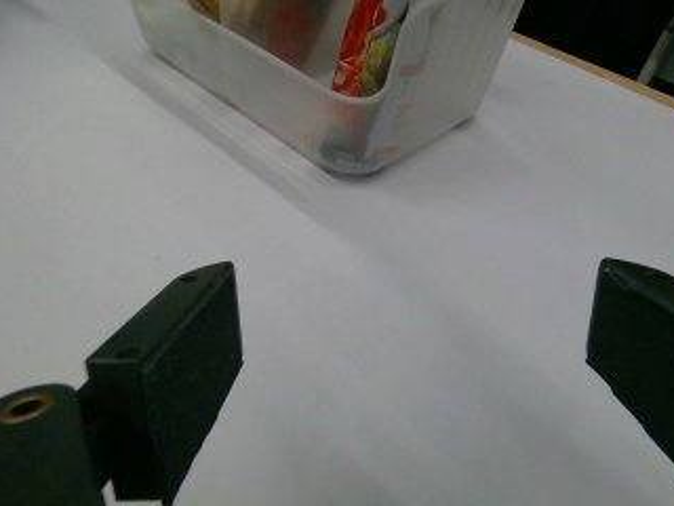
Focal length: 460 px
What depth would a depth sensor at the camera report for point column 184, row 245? Roughly 20.9 cm from the viewpoint.
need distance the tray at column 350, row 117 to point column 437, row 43 It's about 5.2 cm.
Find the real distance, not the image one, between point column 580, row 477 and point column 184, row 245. Just about 18.0 cm.
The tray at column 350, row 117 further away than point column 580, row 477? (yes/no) Yes
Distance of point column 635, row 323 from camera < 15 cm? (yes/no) Yes
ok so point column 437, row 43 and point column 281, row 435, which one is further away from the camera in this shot Probably point column 437, row 43.
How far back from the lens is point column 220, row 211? It's about 22.6 cm away.
